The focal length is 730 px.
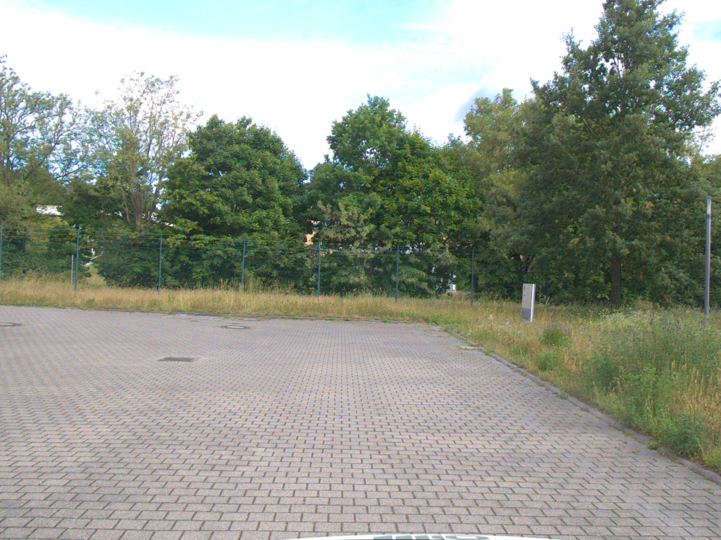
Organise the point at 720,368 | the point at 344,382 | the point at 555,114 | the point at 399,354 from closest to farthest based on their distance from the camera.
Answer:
the point at 720,368 → the point at 344,382 → the point at 399,354 → the point at 555,114

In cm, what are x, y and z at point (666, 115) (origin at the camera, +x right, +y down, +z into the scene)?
(1059, -511, 2473)

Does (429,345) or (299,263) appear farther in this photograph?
(299,263)

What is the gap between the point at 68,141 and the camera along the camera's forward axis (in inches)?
1662

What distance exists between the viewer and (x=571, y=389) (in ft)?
30.8

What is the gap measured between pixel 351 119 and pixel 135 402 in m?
34.2

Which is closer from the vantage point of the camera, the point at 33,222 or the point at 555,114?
the point at 555,114

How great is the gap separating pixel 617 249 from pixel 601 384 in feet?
52.3

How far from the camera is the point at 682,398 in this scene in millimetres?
7244

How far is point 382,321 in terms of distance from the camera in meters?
22.5

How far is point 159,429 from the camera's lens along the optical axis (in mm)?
6933

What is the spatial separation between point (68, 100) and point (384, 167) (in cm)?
1897

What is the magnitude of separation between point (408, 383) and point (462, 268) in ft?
98.8

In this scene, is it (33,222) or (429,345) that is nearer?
(429,345)

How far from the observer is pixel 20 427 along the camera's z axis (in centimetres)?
676

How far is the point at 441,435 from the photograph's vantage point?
6985mm

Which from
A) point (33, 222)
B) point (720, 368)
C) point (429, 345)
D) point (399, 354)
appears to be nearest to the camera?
point (720, 368)

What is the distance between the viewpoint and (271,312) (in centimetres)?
2292

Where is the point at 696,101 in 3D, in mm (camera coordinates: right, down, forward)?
(11956, -5732, 25337)

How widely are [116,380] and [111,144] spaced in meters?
33.1

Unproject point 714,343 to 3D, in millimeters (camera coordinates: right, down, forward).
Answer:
(3879, 770, 7826)

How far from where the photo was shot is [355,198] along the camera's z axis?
41.0 m

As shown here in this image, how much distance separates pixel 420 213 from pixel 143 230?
15.1 metres
